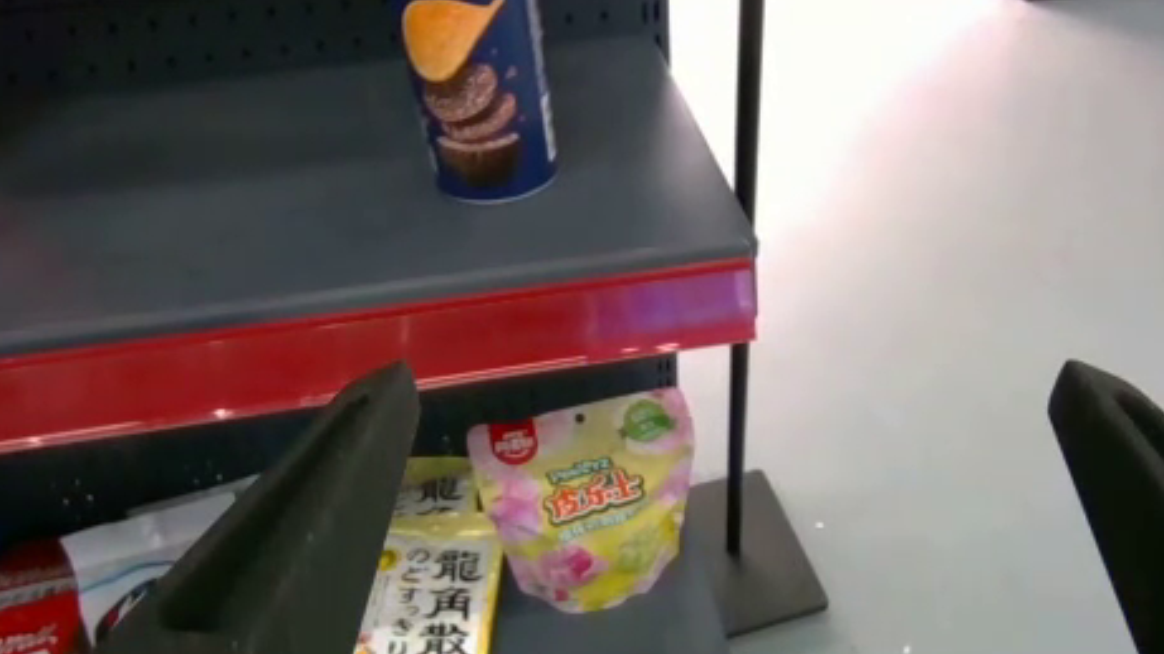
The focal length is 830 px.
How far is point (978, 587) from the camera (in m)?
1.424
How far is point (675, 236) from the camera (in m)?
0.412
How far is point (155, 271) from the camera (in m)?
0.395
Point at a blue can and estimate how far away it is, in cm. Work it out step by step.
Position in the image: (470, 16)
Edge pixels: (414, 87), (544, 69)
Apparent span = sqrt((544 - 414)**2 + (87 - 69)**2) = 131 px
Physical span ~ 6.4 cm
Distance = focal length * physical span / apparent span = 830 * 6.4 / 131 = 40.5 cm
